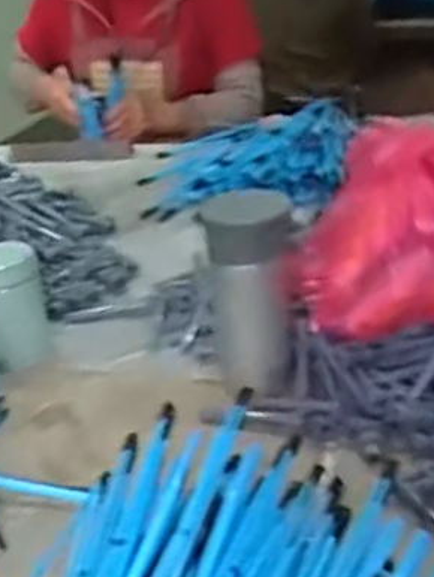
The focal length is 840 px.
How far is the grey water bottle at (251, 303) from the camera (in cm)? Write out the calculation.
Opposite edges: (241, 190), (270, 392)
Physical span ~ 17.9 cm
Apparent span = sqrt((270 - 241)**2 + (392 - 190)**2) = 204 px
Depth = focal length * physical span / apparent span = 840 * 17.9 / 204 = 73.7 cm
